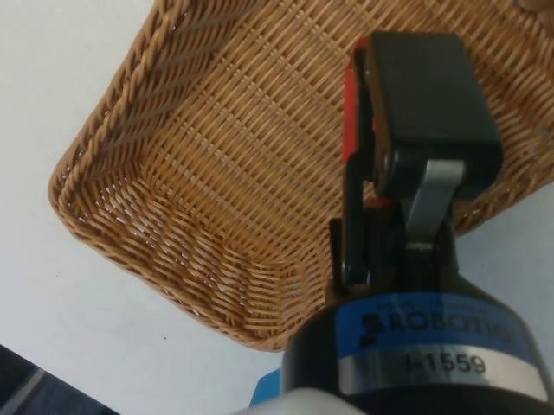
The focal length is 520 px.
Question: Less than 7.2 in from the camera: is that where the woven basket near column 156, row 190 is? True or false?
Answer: false

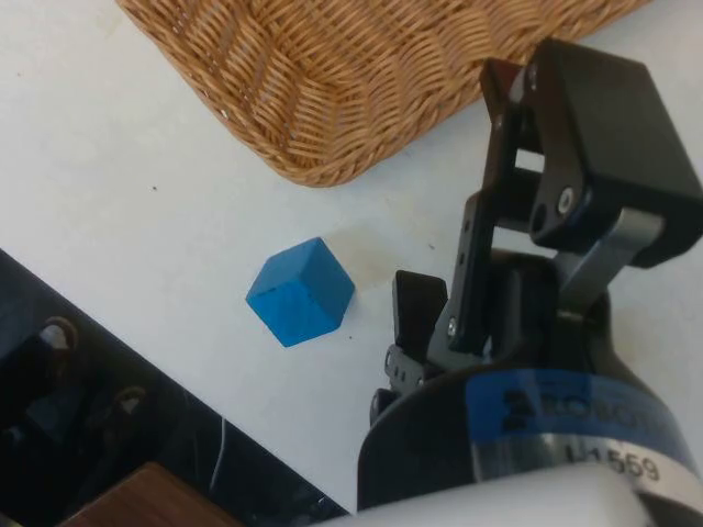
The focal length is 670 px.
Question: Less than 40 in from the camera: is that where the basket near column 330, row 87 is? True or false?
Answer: true

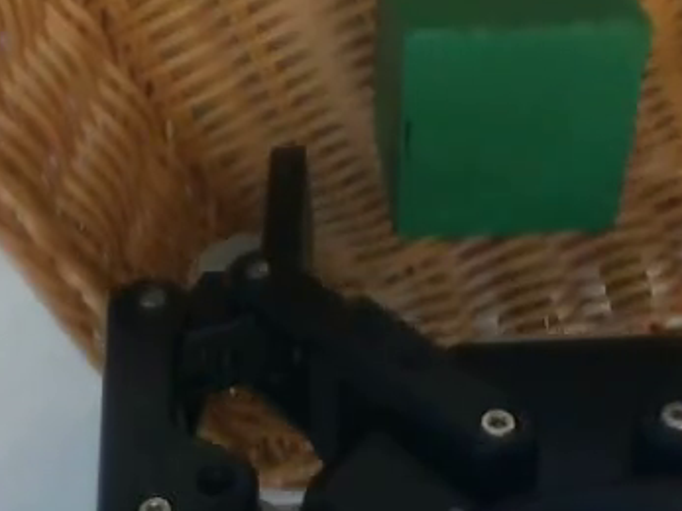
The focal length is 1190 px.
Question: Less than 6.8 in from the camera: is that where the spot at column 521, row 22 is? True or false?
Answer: false

